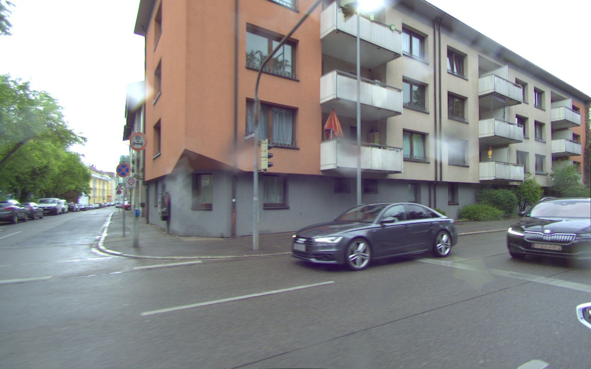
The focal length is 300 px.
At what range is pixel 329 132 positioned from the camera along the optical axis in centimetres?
1306

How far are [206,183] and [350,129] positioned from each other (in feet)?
30.8

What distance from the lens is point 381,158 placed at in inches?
548

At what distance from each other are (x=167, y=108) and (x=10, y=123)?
941 inches

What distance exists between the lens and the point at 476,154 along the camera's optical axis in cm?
2261

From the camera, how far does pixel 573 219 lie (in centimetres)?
662

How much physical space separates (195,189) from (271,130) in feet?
12.3

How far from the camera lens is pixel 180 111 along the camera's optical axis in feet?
33.6

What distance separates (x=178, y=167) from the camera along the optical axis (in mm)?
11680

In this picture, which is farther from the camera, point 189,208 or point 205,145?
point 189,208

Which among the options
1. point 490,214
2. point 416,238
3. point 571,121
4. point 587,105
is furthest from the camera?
point 587,105

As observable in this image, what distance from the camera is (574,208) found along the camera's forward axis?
6690 millimetres

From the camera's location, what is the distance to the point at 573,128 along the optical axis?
3180 centimetres

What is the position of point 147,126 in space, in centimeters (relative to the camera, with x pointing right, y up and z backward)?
(-843, 327, -1704)

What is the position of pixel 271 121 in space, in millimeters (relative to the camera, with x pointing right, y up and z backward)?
(-1056, 2579, -12348)

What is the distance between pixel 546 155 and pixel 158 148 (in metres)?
32.0

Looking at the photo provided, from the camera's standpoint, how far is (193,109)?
33.6ft

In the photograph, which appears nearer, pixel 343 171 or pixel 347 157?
pixel 347 157

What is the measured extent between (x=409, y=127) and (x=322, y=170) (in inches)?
262

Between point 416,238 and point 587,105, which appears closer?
point 416,238

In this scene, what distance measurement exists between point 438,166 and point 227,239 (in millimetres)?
13411

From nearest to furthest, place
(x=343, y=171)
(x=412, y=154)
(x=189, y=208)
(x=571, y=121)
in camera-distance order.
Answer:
(x=189, y=208) < (x=343, y=171) < (x=412, y=154) < (x=571, y=121)

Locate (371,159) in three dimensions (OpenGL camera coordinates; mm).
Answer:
(3276, 1158, -13528)
